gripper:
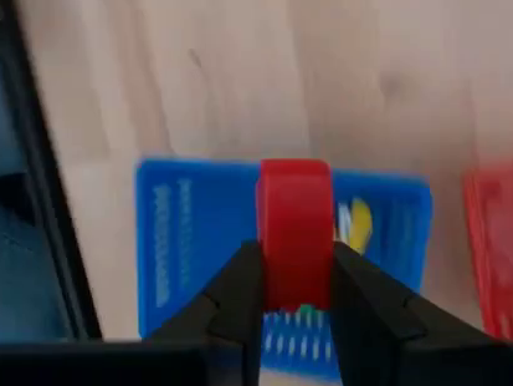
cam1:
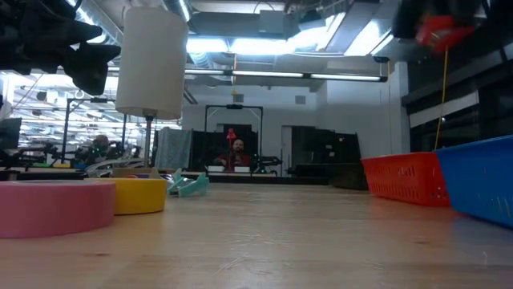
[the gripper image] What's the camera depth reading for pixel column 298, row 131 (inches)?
9.8
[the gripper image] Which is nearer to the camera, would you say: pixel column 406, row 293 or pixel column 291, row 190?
pixel column 406, row 293
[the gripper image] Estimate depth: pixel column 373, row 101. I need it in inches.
9.3
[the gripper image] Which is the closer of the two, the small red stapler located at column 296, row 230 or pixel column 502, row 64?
small red stapler located at column 296, row 230
